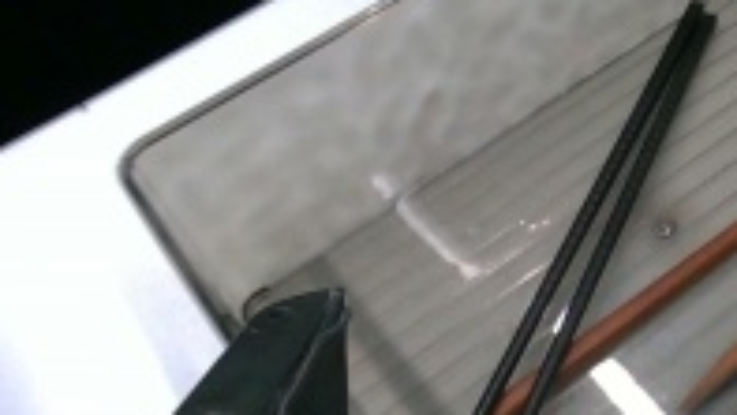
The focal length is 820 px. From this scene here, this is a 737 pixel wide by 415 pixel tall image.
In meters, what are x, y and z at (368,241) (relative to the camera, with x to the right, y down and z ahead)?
(0.001, 0.012, 0.290)

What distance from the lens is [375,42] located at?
10.12 inches

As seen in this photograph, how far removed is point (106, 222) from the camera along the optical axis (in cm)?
33.4

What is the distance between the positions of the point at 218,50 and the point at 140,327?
5.73 inches

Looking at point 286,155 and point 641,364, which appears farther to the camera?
point 286,155

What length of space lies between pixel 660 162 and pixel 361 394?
0.13 metres

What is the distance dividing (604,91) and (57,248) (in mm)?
218

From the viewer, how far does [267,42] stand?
0.38m

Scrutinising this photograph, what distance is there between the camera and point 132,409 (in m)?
0.27

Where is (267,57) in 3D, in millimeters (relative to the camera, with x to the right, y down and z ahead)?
(-43, -65, 375)

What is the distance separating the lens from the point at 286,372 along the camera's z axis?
0.08 meters

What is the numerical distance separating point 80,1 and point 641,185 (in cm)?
33.2

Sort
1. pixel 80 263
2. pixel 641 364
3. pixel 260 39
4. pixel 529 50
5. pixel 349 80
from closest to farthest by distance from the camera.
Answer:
pixel 641 364 → pixel 349 80 → pixel 529 50 → pixel 80 263 → pixel 260 39

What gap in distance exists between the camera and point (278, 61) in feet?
0.81

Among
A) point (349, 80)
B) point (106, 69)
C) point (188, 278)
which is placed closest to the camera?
point (188, 278)

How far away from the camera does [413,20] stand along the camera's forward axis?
0.851 feet

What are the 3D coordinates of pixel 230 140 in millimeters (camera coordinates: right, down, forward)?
(-39, -19, 250)

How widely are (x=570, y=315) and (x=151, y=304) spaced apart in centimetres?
15.0

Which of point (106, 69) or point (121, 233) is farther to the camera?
point (106, 69)

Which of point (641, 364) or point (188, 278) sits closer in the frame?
point (188, 278)

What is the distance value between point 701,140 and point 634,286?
67mm

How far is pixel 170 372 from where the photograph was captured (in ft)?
0.91

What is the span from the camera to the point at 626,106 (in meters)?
0.30
